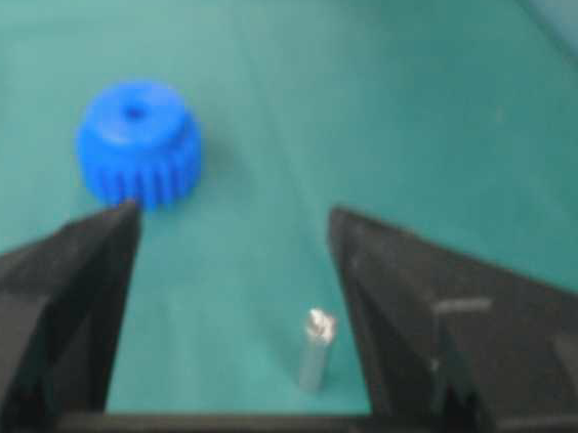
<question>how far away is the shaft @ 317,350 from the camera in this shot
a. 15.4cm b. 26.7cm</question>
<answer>b.</answer>
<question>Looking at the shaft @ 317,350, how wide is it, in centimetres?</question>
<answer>1.0cm.</answer>
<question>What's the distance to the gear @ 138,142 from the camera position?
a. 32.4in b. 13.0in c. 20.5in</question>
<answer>b.</answer>
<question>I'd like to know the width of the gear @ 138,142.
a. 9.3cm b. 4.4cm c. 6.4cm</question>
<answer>c.</answer>
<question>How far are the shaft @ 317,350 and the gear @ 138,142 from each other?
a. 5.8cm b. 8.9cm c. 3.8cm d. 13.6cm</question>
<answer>d.</answer>
